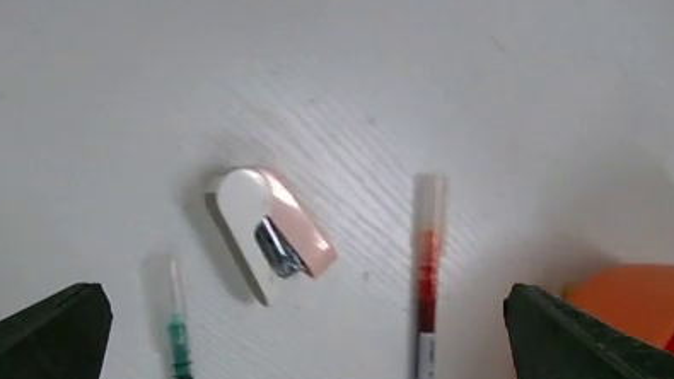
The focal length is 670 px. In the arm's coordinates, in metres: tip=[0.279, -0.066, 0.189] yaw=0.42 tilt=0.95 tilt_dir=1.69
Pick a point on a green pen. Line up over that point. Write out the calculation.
Green pen: at (178, 328)
Where the gripper would land: (176, 258)
Gap right in the picture ≈ 0.000 m
Gap up in the picture ≈ -0.032 m
Picture right, in the arm's axes = (cos(yaw), sin(yaw)) = (cos(0.42), sin(0.42)) = (0.913, 0.408)
Picture up, in the arm's axes = (-sin(yaw), cos(yaw)) = (-0.408, 0.913)
Move = gap right · picture right + gap up · picture up = 0.000 · (0.913, 0.408) + (-0.032) · (-0.408, 0.913) = (0.013, -0.029) m
Goal = tip + move = (0.279, -0.066) + (0.013, -0.029) = (0.292, -0.095) m
Distance to move = √(0.013² + (-0.029)²) = 0.032 m
Lined up before the move (within 0.02 m)? 0.032 ≥ 0.02, so no
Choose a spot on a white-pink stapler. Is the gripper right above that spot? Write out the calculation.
White-pink stapler: at (277, 239)
Where the gripper would land: (176, 258)
Gap right in the picture ≈ 0.041 m
Gap up in the picture ≈ 0.009 m
Picture right, in the arm's axes = (cos(yaw), sin(yaw)) = (cos(0.42), sin(0.42)) = (0.913, 0.408)
Picture up, in the arm's axes = (-sin(yaw), cos(yaw)) = (-0.408, 0.913)
Move = gap right · picture right + gap up · picture up = 0.041 · (0.913, 0.408) + 0.009 · (-0.408, 0.913) = (0.034, 0.025) m
Goal = tip + move = (0.279, -0.066) + (0.034, 0.025) = (0.313, -0.041) m
Distance to move = √(0.034² + 0.025²) = 0.042 m
Lined up (within 0.02 m)? 0.042 ≥ 0.02, so no
